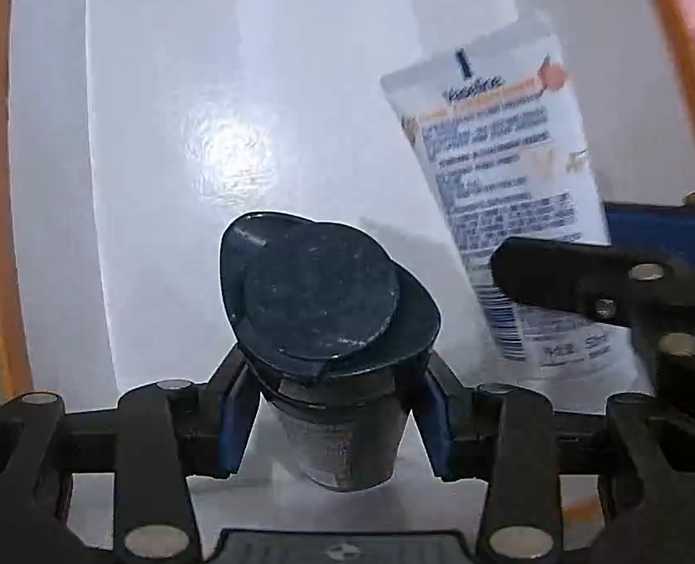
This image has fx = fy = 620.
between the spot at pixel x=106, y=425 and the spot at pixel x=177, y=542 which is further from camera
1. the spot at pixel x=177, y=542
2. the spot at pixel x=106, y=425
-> 2
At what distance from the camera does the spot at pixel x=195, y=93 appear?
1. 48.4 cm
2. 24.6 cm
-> 2
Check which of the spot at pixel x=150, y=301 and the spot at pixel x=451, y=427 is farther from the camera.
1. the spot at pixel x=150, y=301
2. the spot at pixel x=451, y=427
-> 1
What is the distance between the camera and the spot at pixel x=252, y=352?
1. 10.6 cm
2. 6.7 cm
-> 1
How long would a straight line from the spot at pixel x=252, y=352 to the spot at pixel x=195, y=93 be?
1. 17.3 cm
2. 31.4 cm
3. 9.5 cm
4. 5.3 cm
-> 1
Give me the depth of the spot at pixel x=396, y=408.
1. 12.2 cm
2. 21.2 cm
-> 1
